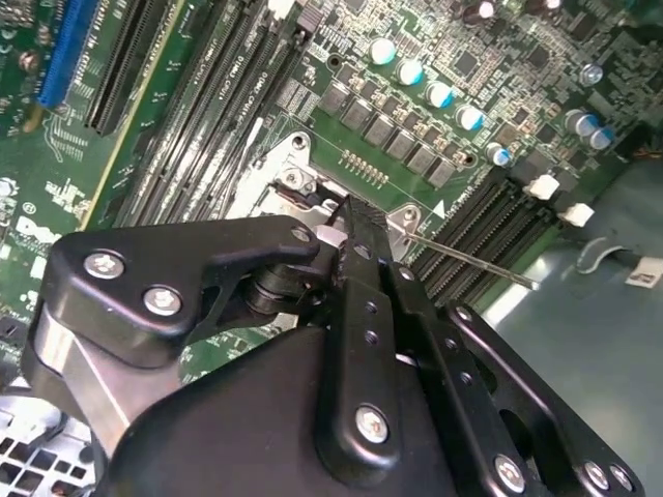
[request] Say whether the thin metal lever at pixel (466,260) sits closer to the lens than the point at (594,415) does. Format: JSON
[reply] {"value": false}
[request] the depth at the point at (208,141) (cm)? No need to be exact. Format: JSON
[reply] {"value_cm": 16}
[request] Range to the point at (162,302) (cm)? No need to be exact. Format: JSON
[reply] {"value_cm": 7}
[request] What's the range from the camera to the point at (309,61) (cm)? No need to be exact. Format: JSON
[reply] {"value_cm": 15}
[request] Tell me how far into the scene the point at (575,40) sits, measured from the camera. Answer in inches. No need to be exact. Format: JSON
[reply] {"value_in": 6}
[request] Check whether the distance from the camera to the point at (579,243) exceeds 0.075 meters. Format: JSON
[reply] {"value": true}
